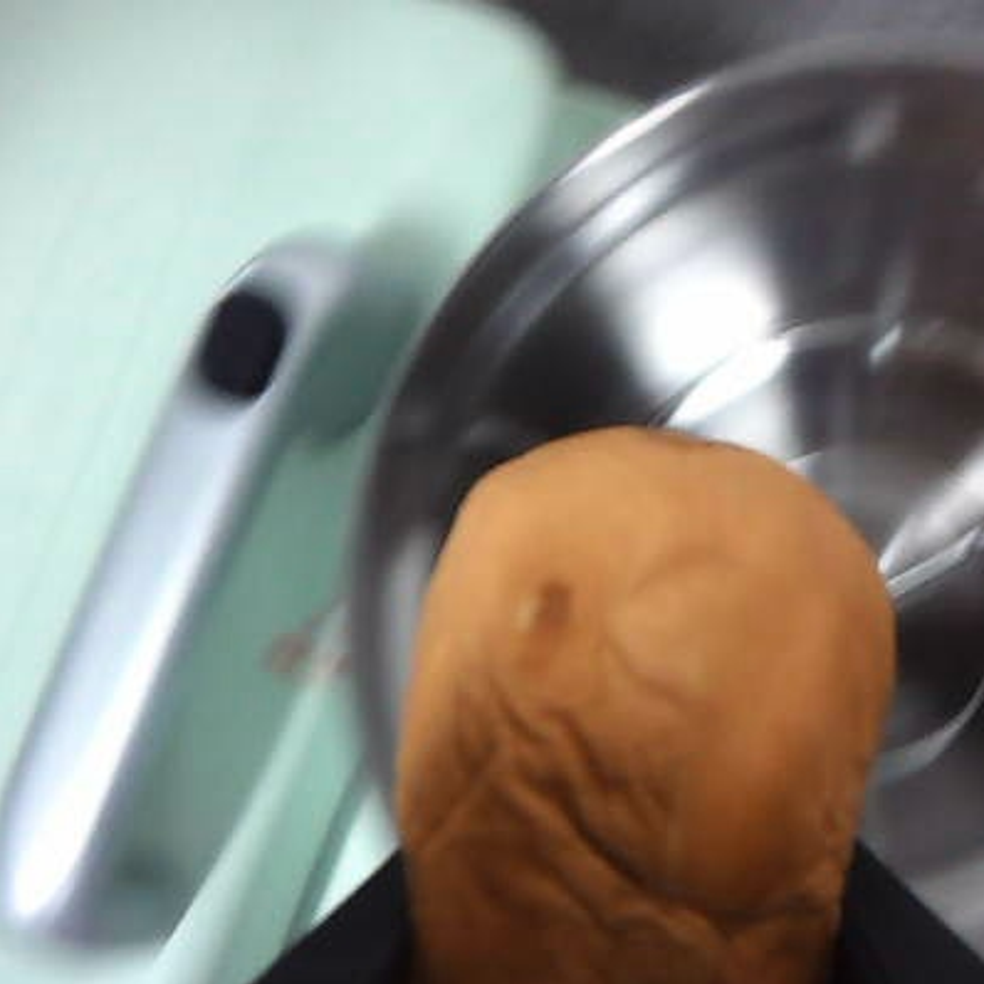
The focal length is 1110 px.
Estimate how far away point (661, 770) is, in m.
0.082
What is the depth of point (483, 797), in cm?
8.5
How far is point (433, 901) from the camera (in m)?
0.088
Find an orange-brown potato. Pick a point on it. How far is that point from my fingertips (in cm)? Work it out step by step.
Where the fingertips would meet: at (617, 857), depth: about 12.3 cm
Orange-brown potato: at (656, 661), depth: about 8.3 cm
Forward = object depth - fingertip depth = 8.3 - 12.3 = -4.0 cm
Right of the fingertips: about 0.3 cm
Down from the fingertips: about -2.4 cm
Straight-line distance = sqrt(forward^2 + right^2 + down^2) = sqrt((-4.0)^2 + 0.3^2 + (-2.4)^2) = 4.7 cm
